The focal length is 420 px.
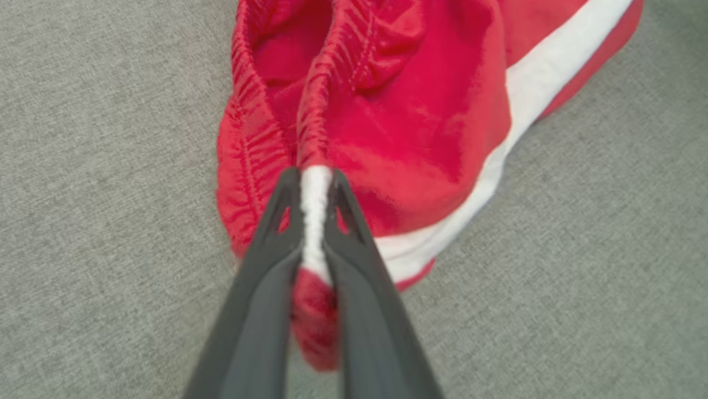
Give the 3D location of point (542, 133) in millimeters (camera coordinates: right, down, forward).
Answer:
(76, -28, 180)

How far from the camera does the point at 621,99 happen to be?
197mm

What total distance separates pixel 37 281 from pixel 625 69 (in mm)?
254

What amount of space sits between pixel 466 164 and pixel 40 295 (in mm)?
132

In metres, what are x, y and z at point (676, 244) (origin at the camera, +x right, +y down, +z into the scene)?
(0.126, 0.017, 0.182)

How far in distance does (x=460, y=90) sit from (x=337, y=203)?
6.4 cm

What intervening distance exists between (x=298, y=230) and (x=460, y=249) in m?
0.086

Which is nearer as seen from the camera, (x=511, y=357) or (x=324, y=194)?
(x=324, y=194)

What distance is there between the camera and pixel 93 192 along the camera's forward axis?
0.129m

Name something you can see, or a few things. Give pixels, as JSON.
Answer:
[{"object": "elastic waistband", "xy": [338, 27]}]

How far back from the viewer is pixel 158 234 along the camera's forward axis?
5.09 inches

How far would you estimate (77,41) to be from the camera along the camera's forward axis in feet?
0.487

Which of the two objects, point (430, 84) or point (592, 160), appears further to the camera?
point (592, 160)

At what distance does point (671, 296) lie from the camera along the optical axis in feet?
0.571

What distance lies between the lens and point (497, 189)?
0.540 ft

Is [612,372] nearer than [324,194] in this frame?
No

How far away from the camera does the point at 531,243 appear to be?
0.162 m

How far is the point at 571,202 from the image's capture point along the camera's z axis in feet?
0.565
